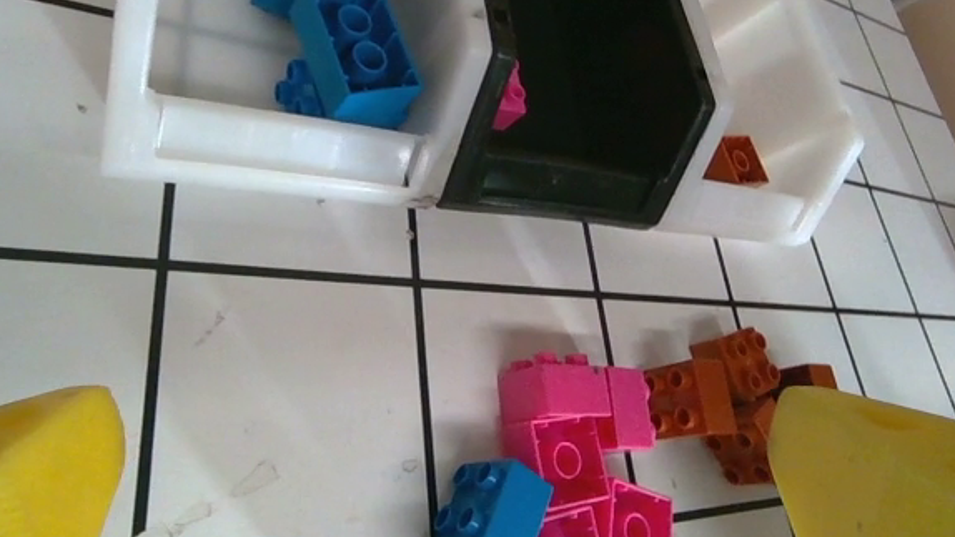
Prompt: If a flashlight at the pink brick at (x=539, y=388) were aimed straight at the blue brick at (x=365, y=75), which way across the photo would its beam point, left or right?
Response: left

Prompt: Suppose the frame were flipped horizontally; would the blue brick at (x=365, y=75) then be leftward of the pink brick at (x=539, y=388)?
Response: no

